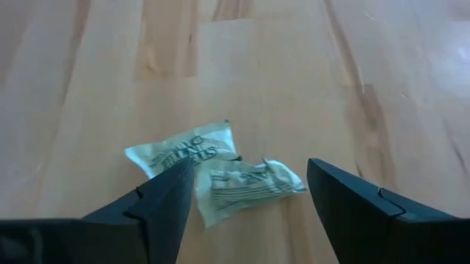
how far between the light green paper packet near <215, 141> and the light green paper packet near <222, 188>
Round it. I get 0.03 m.
